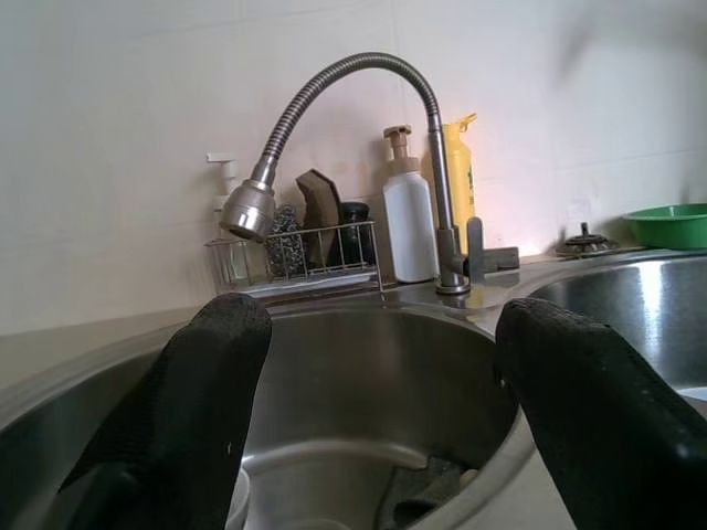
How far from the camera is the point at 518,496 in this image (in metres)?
0.17

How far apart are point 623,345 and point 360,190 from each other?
513 mm

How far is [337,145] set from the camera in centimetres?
56.4

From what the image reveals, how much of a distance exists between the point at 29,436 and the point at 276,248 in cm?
28.4

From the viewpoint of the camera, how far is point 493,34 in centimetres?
55.8

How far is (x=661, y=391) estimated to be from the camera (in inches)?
2.47

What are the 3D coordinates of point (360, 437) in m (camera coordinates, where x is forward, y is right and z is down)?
(0.486, 0.003, 0.188)

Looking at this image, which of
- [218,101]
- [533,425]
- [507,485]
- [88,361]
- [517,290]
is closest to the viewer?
[533,425]

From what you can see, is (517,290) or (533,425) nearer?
(533,425)

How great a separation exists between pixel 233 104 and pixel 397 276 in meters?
0.29

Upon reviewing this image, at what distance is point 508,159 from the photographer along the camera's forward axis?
1.902 ft

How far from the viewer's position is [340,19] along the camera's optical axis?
0.55 metres

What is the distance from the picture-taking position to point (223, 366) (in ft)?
0.24

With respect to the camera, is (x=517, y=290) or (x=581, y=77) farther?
(x=581, y=77)

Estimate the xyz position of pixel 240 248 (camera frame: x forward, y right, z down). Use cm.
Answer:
(53.7, -14.0, -1.9)

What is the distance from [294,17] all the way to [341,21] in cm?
5.8

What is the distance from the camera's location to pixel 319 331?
0.49 m

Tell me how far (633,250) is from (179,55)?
600mm

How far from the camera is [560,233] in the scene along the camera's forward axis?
60.2 centimetres

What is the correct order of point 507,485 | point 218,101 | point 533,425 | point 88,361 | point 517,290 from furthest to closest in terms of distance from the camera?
point 218,101 > point 517,290 > point 88,361 > point 507,485 > point 533,425

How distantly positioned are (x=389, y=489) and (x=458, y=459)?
7.4cm

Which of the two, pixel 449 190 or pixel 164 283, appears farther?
pixel 164 283

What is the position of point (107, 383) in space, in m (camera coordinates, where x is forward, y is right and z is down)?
(0.399, -0.223, 0.107)
